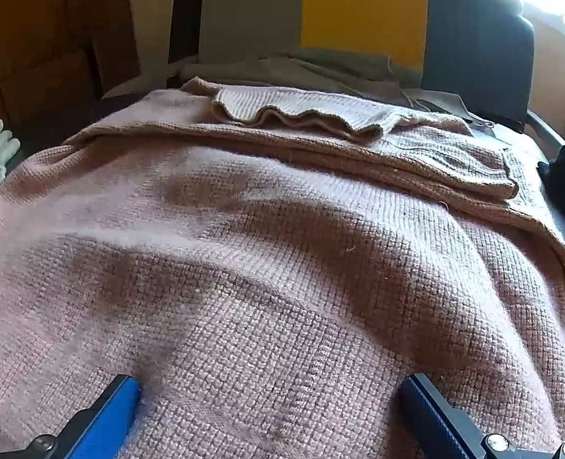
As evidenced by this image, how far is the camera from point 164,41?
1.10 m

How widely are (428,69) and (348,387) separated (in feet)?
3.01

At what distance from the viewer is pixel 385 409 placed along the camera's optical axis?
8.8 centimetres

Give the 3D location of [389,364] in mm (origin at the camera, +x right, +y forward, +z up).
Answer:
(41, 101, -49)

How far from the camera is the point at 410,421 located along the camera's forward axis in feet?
0.27

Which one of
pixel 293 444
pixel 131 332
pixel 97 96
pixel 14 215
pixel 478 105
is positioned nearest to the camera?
pixel 293 444

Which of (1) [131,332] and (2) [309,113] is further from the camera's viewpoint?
(2) [309,113]

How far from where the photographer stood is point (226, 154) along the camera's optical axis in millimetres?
203

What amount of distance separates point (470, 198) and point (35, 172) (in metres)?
0.35

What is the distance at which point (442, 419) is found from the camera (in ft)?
0.23

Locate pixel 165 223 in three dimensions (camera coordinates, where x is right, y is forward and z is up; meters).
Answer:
(-0.063, 0.158, 0.004)

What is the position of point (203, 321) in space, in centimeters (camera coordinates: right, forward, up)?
(-3.0, 11.1, -3.5)

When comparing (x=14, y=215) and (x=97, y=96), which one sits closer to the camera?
(x=14, y=215)

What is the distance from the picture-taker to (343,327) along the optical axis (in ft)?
0.37

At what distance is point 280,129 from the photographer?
0.22 metres

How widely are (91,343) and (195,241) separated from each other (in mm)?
70

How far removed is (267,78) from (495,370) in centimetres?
77.2

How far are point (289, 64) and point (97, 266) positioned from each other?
77.4cm

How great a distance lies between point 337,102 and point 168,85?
792 millimetres

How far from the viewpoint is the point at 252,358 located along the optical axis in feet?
0.33

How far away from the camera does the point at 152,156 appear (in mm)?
215

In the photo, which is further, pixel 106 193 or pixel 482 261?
pixel 106 193

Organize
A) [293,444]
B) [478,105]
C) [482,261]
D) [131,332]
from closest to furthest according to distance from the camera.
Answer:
[293,444] → [131,332] → [482,261] → [478,105]
